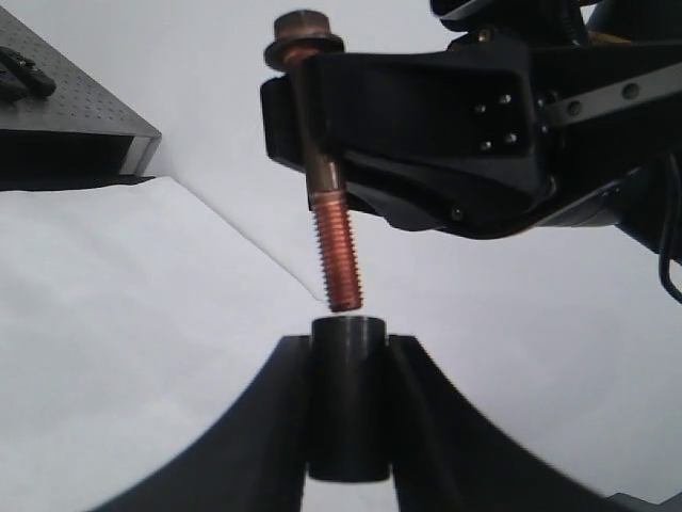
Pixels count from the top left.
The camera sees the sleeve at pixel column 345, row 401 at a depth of 106 mm.
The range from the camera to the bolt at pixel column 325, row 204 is 127 mm.
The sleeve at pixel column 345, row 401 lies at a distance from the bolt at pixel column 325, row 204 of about 46 mm.
